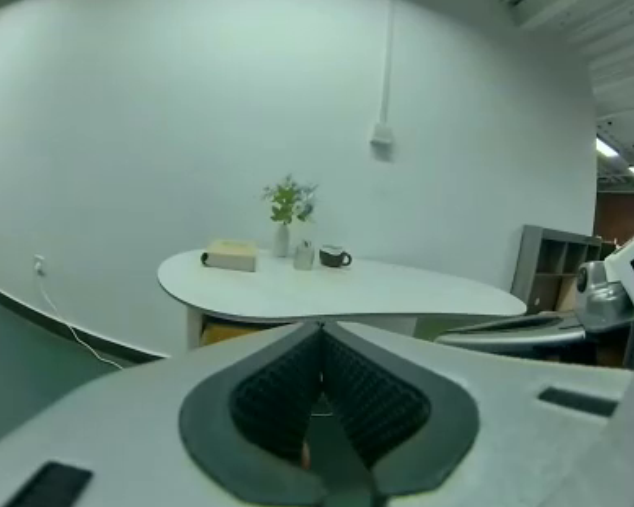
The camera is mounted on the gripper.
The desk at [343, 277] has a depth from the camera of 82.0 cm.
The camera is separated from the spot at [334, 49] by 89.9 cm.
From where the picture was taken, the spot at [294, 44] is about 87.2 cm away.
Judging by eye, the spot at [416, 204] is 111.8 cm from the camera.
The Euclidean distance from the spot at [294, 44] to the desk at [343, 277] measures 105.0 cm.
The spot at [334, 49] and the spot at [325, 141] sit about 46.5 cm from each other.
The segment joining the spot at [416, 204] and the spot at [426, 176] has a length of 14.7 cm.
In camera coordinates, the spot at [426, 176] has a depth of 109.4 cm.
